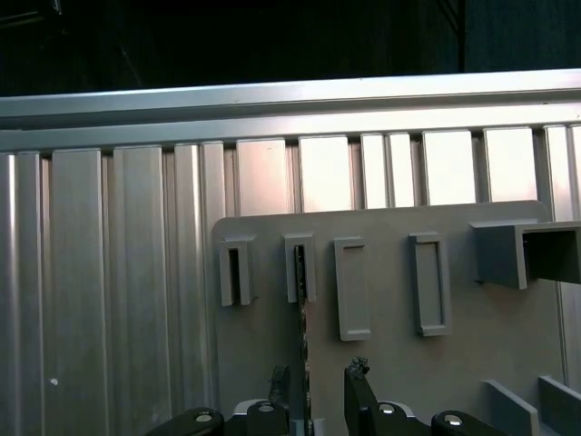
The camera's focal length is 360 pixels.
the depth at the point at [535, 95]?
Somewhere near 9.1 inches.
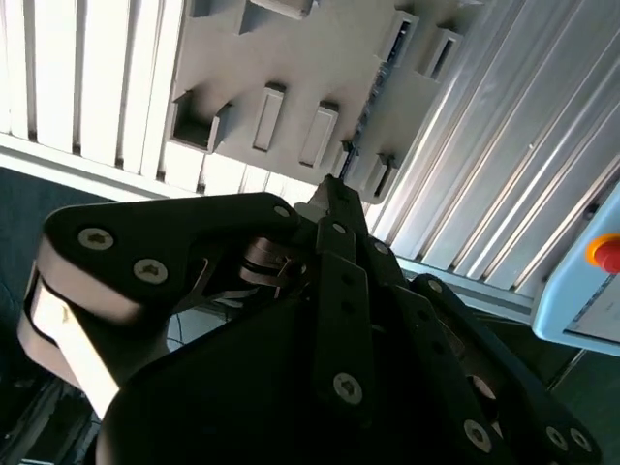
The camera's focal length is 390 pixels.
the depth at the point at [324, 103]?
Somewhere near 12.7 inches.
